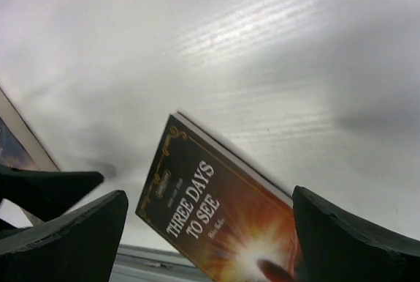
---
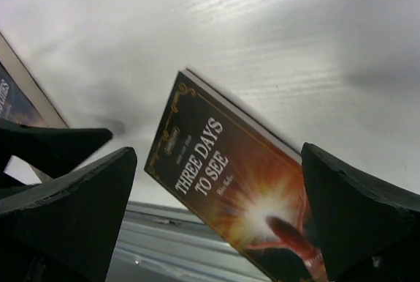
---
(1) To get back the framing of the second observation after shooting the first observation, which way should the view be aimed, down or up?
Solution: Down.
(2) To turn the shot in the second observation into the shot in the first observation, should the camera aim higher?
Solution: Yes.
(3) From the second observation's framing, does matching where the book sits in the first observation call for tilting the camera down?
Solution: No.
